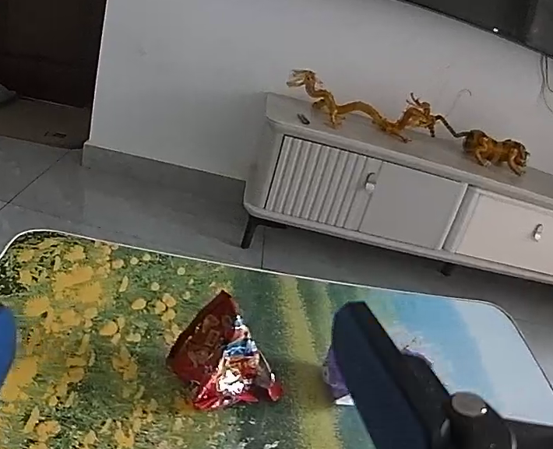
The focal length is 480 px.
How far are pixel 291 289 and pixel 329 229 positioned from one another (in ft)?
3.05

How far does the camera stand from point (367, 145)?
1.29 m

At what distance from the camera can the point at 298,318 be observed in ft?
1.49

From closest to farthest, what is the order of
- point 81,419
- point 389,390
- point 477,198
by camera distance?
1. point 389,390
2. point 81,419
3. point 477,198

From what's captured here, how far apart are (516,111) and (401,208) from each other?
2.100ft

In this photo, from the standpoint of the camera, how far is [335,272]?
1451 mm

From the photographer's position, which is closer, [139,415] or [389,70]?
[139,415]

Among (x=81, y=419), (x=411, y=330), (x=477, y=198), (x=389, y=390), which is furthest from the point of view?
(x=477, y=198)

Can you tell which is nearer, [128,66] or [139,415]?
[139,415]

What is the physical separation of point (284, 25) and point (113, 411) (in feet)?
4.39

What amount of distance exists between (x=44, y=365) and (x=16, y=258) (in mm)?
141

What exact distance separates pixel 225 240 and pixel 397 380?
1.38m

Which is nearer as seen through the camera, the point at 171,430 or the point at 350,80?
the point at 171,430

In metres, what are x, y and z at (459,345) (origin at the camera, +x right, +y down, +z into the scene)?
(0.200, 0.130, 0.478)

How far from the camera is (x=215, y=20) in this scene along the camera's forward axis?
55.16 inches

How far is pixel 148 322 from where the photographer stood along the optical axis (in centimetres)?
39.5

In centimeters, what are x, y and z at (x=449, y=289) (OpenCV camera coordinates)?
(59.1, 22.3, 153.7)

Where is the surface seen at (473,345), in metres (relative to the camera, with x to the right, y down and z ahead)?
(0.219, 0.133, 0.483)

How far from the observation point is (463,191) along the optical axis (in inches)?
53.55

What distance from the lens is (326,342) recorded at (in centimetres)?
43.4

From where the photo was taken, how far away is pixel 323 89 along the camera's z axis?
138.7 cm

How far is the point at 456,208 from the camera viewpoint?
54.55 inches

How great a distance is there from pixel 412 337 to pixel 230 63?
1.20 m
